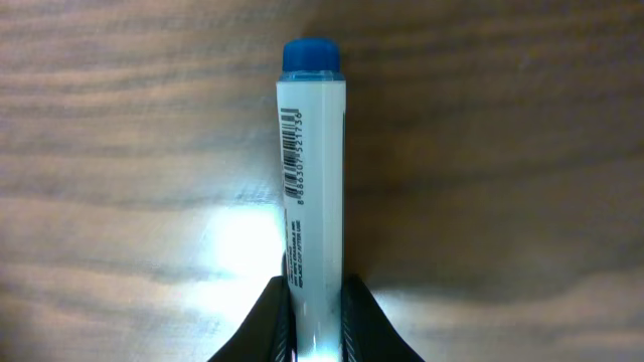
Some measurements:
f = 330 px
From the lens, the blue-capped marker at (x=313, y=172) is about 7.2 centimeters away.
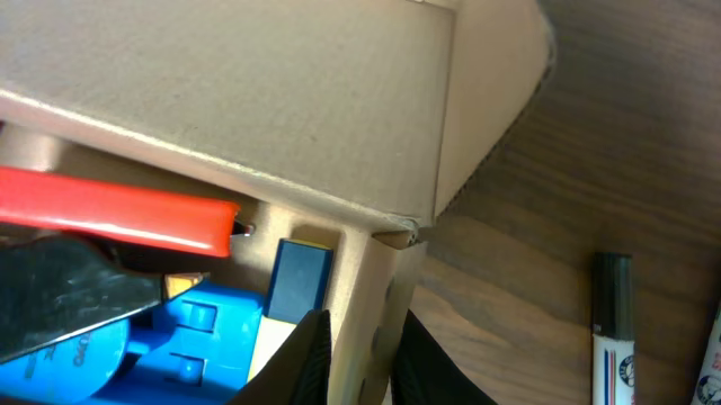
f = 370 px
From the lens, pixel (x=79, y=315) is about 12.5 centimeters away.
